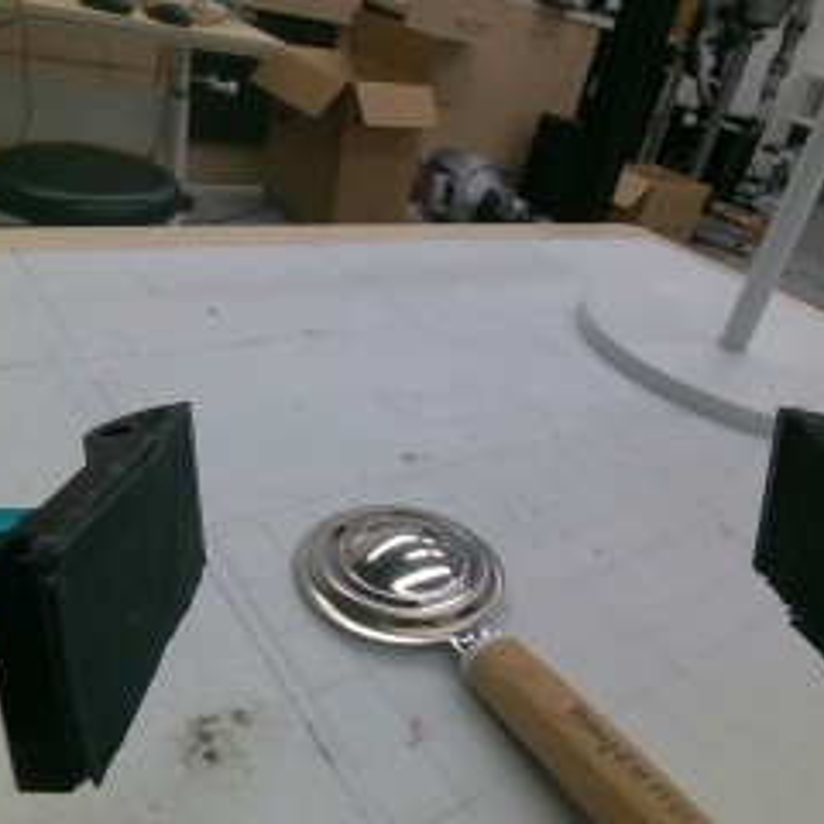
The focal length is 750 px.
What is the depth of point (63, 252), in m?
0.442
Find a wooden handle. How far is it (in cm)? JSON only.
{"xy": [599, 763], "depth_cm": 19.4}
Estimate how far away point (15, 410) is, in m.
0.301
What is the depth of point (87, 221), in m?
1.139
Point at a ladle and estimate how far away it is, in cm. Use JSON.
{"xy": [399, 575], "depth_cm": 25.7}
